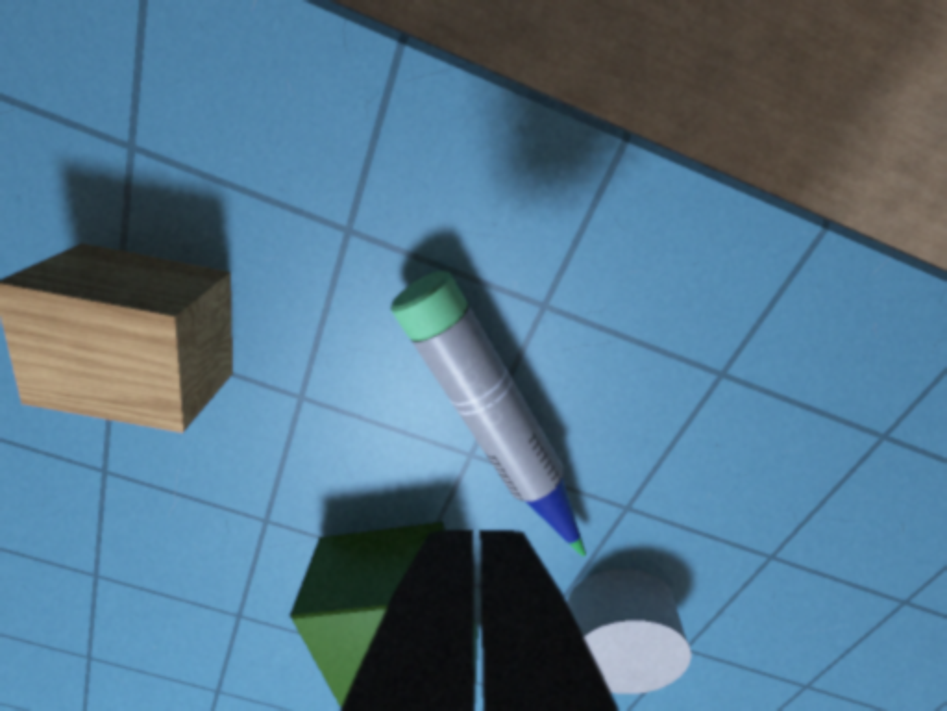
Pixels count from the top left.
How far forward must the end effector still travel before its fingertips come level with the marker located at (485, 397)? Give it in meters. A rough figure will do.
0.05 meters
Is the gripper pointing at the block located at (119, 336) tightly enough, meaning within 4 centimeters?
Nope
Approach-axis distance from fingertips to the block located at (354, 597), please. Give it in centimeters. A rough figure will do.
4 centimeters
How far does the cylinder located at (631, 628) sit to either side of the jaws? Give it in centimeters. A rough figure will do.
Right: 5 centimeters
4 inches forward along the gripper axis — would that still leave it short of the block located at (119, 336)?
Nope
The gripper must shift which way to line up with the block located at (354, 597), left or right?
Left
